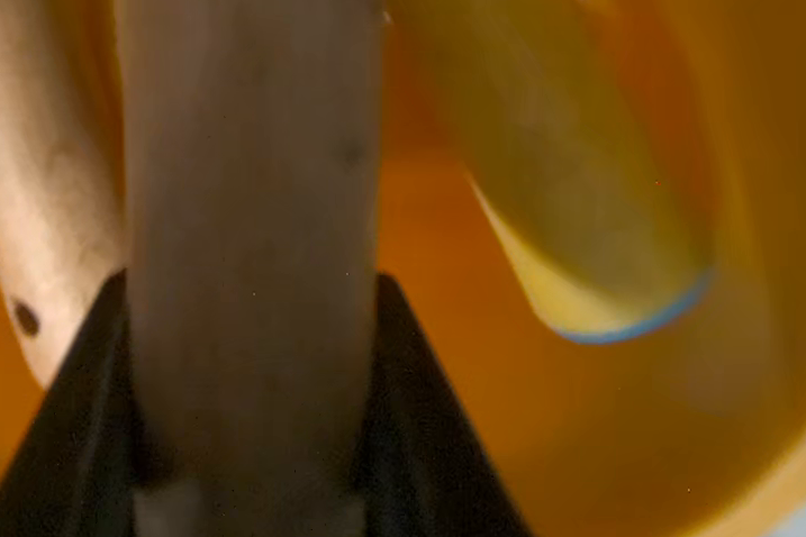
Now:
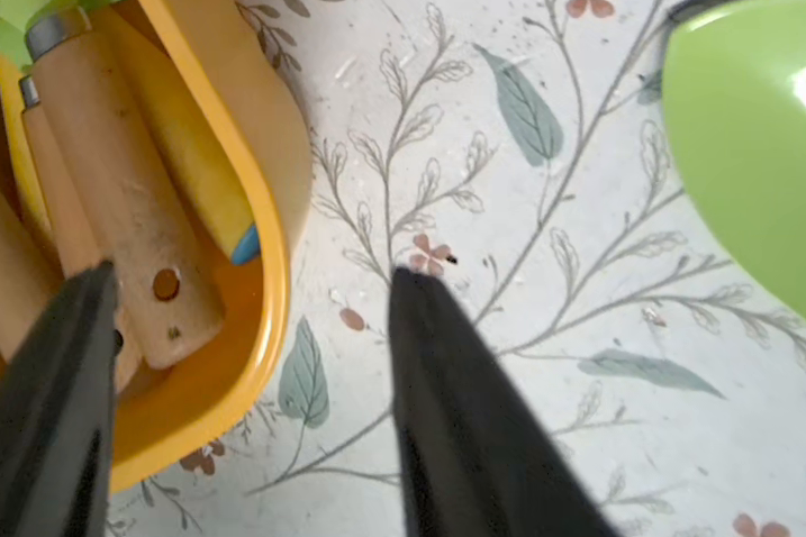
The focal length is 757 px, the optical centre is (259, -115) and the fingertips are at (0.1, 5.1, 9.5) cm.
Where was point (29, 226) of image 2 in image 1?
[111, 96]
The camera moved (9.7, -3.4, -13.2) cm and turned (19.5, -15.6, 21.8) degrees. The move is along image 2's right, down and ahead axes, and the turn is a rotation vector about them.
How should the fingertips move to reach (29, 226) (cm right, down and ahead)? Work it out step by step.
In image 1: (111, 96)
Lens distortion: small
With the camera's turn undone = (111, 96) rotated by (-19.5, 15.6, -21.8) degrees = (469, 419)
Parallax in x = 469 - 29 = 440 px
Pixels from centre = 469 - 259 = 210 px
Depth = (focal length * move right - pixels from centre * move ahead) / parallax = (757 * 9.7 - 210 * (-13.2)) / 440 = (7342.9 - (-2772)) / 440 = 10114.9 / 440 = 23.0 cm
Right of the camera ~ -7.0 cm
Down from the camera ~ 9.7 cm
From the fingertips = (right, down, depth) - fingertips = (-7.0, 9.7, 23.0) - (0.1, 5.1, 9.5) = (-7.1, 4.6, 13.5) cm
If I closed now, would that point be between the fingertips? no
